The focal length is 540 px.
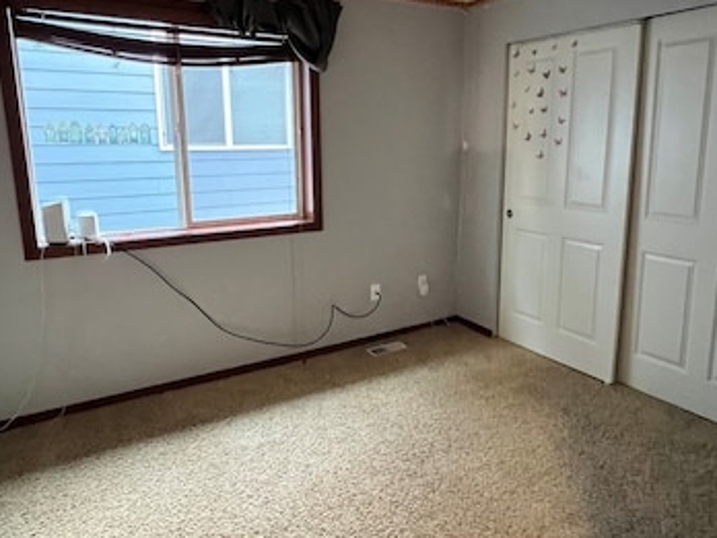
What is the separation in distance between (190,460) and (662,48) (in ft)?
9.36

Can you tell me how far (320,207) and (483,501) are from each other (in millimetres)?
1849

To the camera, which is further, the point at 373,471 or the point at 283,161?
the point at 283,161

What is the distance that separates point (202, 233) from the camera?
2930mm

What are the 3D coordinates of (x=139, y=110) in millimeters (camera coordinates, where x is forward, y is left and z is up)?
(2778, 1116, 820)

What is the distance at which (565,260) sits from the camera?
3.10 m

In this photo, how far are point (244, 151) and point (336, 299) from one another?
1.07m

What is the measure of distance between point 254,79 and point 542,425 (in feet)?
7.90

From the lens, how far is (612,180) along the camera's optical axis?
2749mm

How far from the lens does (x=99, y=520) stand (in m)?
2.05

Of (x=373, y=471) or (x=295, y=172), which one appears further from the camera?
(x=295, y=172)

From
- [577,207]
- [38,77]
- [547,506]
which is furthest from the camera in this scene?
[577,207]

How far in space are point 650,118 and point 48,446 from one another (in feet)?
10.5

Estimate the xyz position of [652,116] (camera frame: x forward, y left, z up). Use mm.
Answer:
(2537, -1435, 749)

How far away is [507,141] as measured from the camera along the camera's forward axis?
3.32 meters

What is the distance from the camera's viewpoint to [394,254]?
3607 mm

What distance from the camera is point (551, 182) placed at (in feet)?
10.2

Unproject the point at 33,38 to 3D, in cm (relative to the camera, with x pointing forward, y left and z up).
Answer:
(240, 142, 102)

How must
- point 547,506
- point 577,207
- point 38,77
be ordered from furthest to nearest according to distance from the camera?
point 577,207, point 38,77, point 547,506

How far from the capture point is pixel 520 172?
328cm

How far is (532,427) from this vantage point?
2555 millimetres

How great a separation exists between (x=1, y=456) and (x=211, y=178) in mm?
1615
